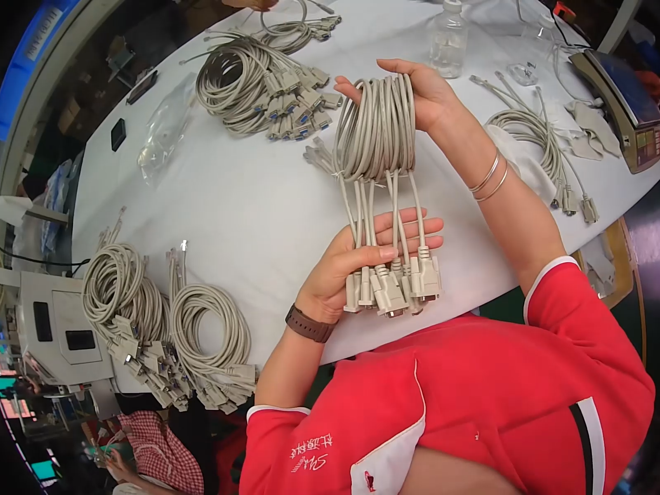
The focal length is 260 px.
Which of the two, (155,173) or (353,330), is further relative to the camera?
(155,173)

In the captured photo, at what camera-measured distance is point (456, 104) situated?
8.42 inches

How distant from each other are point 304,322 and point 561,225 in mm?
436

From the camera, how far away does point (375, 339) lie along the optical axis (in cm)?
35.2

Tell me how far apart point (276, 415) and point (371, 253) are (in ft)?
0.757

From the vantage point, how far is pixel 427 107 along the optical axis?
223mm

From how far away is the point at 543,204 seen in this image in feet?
0.707

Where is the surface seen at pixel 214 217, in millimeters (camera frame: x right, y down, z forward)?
(-224, -57, 456)

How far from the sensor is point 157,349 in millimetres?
342

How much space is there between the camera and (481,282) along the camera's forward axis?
336 millimetres

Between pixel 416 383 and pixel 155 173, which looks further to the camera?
pixel 155 173

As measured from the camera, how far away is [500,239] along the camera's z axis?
26.4 cm

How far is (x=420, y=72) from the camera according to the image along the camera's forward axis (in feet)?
0.721

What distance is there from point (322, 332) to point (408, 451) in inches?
6.98

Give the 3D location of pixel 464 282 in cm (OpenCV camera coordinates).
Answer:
(20.1, 5.4, 34.2)

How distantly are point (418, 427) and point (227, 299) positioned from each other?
33.7cm

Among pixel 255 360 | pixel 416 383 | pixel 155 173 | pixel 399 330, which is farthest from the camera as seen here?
pixel 155 173

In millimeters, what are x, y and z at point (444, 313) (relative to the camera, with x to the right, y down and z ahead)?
(168, 99, 340)

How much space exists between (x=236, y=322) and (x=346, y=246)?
0.778 ft

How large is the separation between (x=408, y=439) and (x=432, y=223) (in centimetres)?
20.3

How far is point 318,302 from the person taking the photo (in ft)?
0.940

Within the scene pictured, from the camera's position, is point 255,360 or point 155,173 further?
point 155,173

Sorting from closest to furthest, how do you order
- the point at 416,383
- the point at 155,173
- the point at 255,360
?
1. the point at 416,383
2. the point at 255,360
3. the point at 155,173
